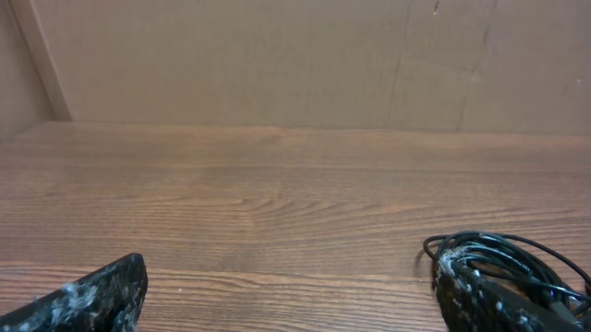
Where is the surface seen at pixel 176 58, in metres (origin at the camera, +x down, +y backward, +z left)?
(-0.204, -0.563, 0.226)

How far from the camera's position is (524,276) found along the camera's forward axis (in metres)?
0.280

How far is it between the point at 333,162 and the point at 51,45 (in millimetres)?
575

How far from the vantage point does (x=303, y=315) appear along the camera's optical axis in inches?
10.25

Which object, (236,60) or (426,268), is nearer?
(426,268)

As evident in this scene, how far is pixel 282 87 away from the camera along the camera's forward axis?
0.583 meters

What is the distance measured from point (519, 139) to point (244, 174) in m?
0.532

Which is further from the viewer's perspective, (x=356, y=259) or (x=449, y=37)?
(x=449, y=37)

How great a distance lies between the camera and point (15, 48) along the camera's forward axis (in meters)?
0.561

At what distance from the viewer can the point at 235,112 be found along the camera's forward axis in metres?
0.612

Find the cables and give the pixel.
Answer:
(517, 254)

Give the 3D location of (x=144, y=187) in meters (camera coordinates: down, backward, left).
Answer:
(0.030, -0.427, 0.217)

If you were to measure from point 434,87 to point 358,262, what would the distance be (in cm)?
41.5

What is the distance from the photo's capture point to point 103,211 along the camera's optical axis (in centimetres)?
37.9

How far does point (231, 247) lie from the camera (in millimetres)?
329

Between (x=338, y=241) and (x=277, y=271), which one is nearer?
(x=277, y=271)

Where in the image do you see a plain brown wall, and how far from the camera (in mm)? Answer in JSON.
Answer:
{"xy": [278, 55], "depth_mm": 555}

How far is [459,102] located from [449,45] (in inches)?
4.51

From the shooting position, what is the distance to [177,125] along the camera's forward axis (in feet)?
2.040
